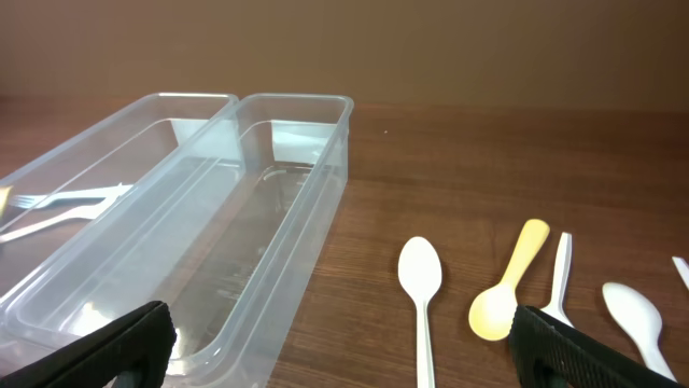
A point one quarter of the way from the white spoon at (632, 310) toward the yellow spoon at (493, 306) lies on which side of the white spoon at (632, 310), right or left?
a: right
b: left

b

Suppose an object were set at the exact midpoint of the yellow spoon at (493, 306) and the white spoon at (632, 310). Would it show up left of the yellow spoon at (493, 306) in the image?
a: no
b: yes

a

